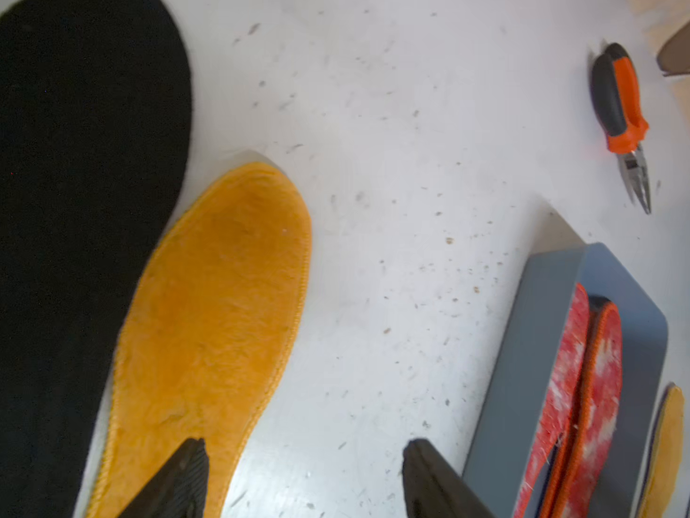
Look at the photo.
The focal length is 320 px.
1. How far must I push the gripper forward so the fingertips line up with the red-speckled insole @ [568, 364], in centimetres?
About 13.8 centimetres.
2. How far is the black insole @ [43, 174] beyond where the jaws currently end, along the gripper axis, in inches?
About 2.4 inches.
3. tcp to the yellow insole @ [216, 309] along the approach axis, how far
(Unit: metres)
About 0.063 metres.
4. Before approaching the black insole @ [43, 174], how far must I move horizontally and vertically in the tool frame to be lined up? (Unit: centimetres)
Left by 10.1 centimetres, up by 6.6 centimetres.
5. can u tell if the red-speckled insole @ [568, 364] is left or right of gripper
Right.
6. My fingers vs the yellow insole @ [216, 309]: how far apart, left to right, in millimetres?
Left by 43 millimetres.
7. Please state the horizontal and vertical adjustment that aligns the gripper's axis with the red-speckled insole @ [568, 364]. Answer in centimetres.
Right by 21.5 centimetres, down by 9.0 centimetres.
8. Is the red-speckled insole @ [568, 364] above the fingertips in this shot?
Yes.
